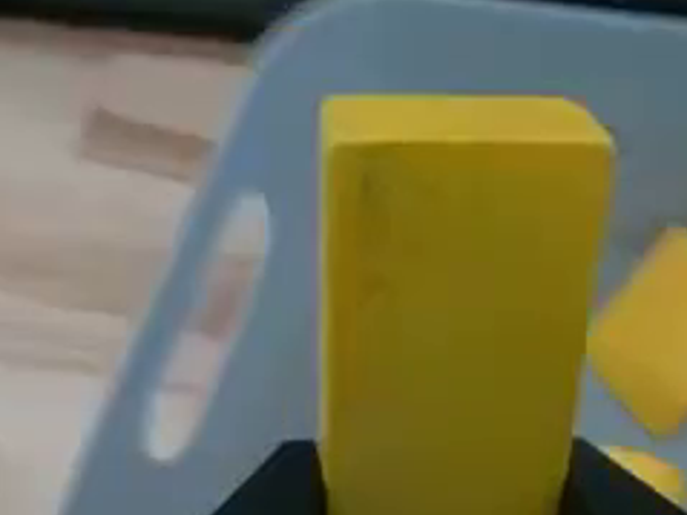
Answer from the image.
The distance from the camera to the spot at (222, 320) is 25.7 centimeters.
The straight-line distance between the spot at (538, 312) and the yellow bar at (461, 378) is 1.0 centimeters.
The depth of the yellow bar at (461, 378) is 8.8 centimeters.
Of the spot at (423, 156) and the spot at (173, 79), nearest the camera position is the spot at (423, 156).
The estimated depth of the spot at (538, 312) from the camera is 8.6 centimeters.
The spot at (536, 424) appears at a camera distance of 8.9 centimeters.
